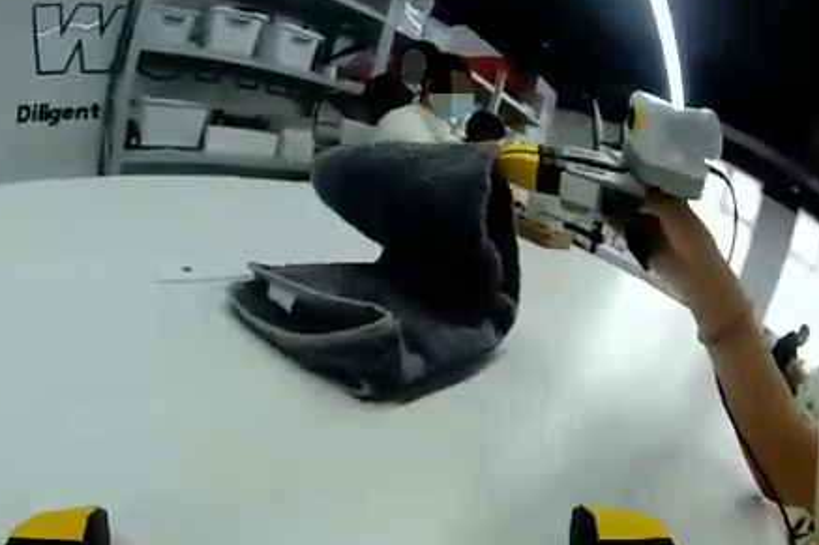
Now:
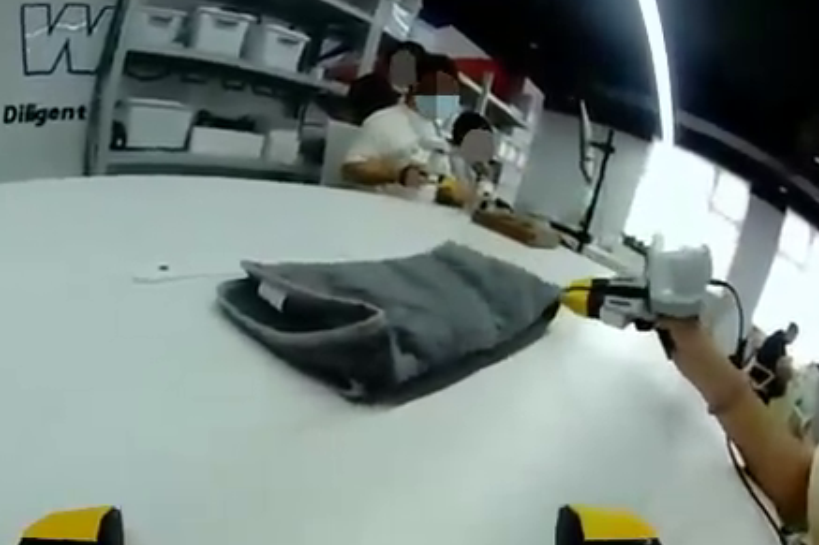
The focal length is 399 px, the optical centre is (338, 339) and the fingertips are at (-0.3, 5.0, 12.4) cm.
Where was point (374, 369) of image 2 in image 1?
[382, 370]
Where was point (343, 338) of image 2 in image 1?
[352, 339]
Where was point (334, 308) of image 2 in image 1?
[343, 309]
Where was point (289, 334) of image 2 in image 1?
[298, 335]
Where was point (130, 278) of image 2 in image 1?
[141, 278]
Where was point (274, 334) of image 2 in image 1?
[284, 335]
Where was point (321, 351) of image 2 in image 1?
[330, 352]
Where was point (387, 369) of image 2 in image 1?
[394, 370]
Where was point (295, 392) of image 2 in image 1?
[303, 392]
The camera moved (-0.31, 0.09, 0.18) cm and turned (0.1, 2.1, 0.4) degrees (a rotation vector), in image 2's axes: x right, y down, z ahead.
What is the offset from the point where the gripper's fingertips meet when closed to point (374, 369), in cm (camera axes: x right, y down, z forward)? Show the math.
Match in image 1: (382, 370)
Lens distortion: small
With the camera's turn undone = (382, 370) rotated by (-0.1, -2.1, -0.4) degrees = (367, 370)
Parallax in x = 367 − 374 = -7 px, too small to triangulate
Depth ≈ 21.7 cm
Right of the camera = (x − centre x) × depth / focal length = (374 − 338) × 21.7 / 399 = 2.0 cm
Down from the camera = (y − centre y) × depth / focal length = (369 − 339) × 21.7 / 399 = 1.6 cm
Offset = (right, down, depth) − fingertips = (2.0, 1.6, 21.7) − (-0.3, 5.0, 12.4) = (2.3, -3.4, 9.3) cm
Between the fingers? no
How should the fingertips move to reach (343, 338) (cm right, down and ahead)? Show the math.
Match in image 1: (352, 339)
Lens distortion: small
With the camera's turn undone = (352, 339) rotated by (-0.1, -2.1, -0.4) degrees = (337, 340)
Parallax in x = 337 − 343 = -6 px, too small to triangulate
Depth ≈ 21.4 cm
Right of the camera = (x − centre x) × depth / focal length = (343 − 338) × 21.4 / 399 = 0.3 cm
Down from the camera = (y − centre y) × depth / focal length = (338 − 339) × 21.4 / 399 = -0.1 cm
Offset = (right, down, depth) − fingertips = (0.3, -0.1, 21.4) − (-0.3, 5.0, 12.4) = (0.6, -5.1, 9.0) cm
Between the fingers? no
